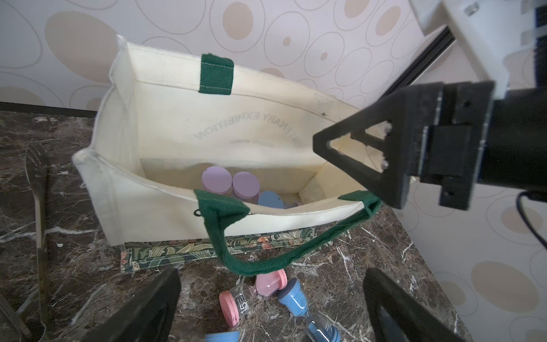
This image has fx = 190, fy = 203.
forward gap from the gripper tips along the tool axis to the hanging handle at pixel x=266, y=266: 11.0 cm
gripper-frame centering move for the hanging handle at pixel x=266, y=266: left by 0.6 cm; down by 13.3 cm
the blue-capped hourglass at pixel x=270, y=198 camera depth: 30.2 cm
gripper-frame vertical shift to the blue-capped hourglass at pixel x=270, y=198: down by 8.5 cm
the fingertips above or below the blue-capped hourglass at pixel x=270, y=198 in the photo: below
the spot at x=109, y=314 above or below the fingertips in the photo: below
